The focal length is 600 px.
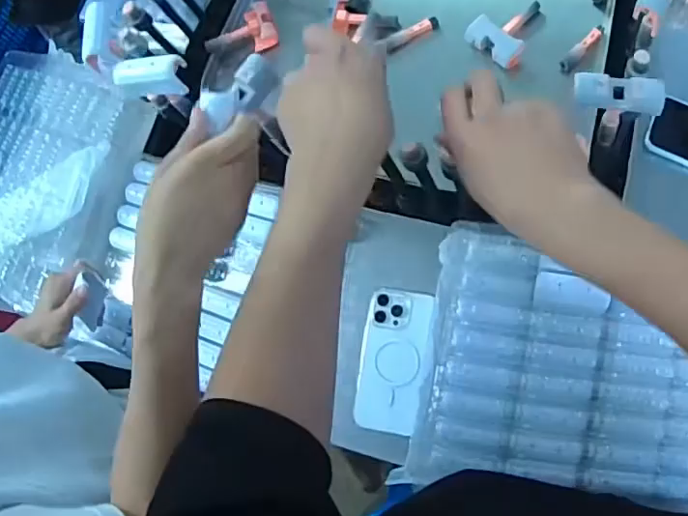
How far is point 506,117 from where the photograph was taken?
14.79 inches

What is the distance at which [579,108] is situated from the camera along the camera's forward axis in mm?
419

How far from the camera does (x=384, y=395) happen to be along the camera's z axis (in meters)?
0.66

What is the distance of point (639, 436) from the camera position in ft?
1.77

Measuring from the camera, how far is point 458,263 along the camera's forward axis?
62.7 centimetres

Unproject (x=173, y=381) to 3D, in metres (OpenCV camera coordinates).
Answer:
(-0.128, 0.092, 0.422)

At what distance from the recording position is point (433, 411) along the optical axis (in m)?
0.60

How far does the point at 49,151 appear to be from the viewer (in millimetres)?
766

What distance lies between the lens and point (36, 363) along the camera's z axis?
570 millimetres

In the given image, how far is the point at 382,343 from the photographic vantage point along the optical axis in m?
0.67
